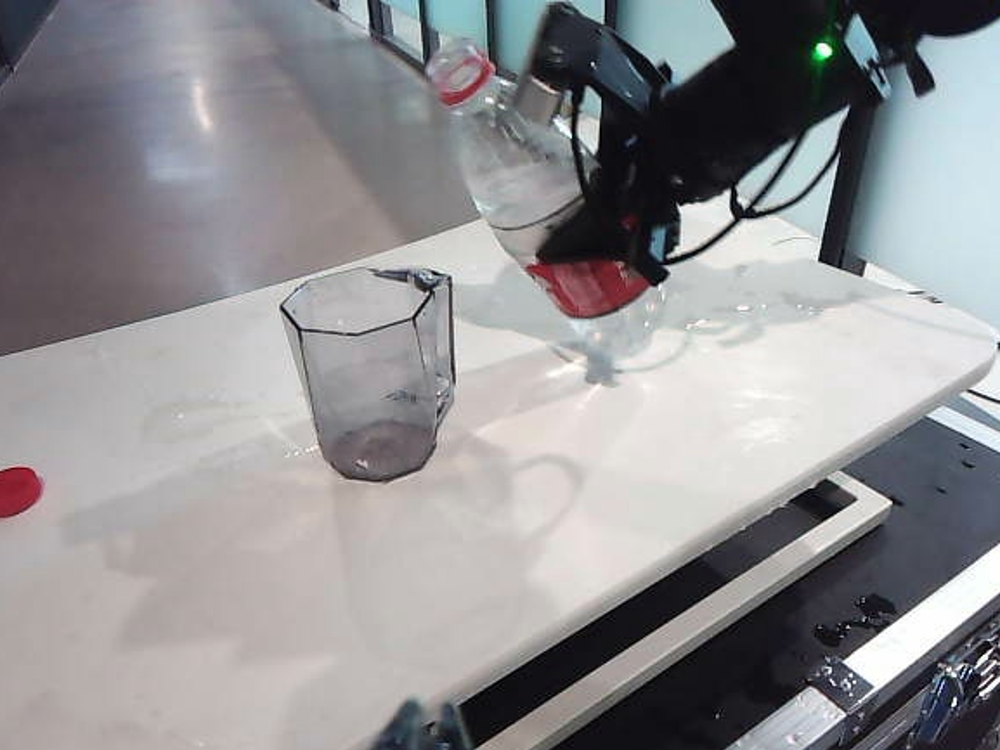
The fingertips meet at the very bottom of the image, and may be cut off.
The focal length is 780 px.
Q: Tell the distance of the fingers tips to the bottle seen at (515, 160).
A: roughly 0.414 m
